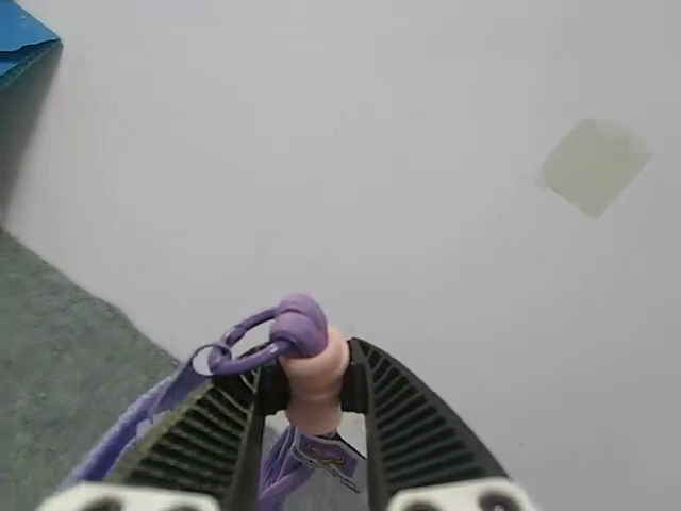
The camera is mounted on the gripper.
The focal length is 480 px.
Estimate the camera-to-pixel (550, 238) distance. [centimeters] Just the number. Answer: 41.2
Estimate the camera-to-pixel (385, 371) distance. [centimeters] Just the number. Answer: 11.1
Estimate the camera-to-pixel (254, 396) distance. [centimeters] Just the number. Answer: 10.2
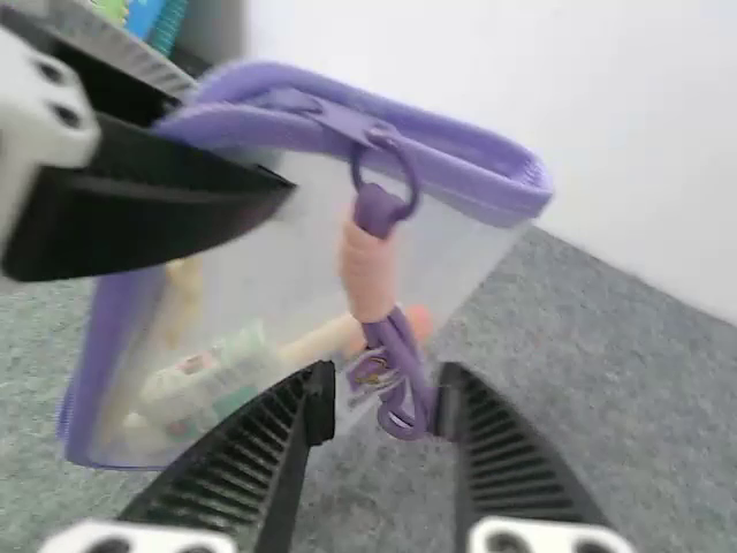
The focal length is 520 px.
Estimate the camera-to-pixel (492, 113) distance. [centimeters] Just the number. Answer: 50.3
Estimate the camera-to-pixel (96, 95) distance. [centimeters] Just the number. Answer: 12.5
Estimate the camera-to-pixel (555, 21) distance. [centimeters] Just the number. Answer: 43.5
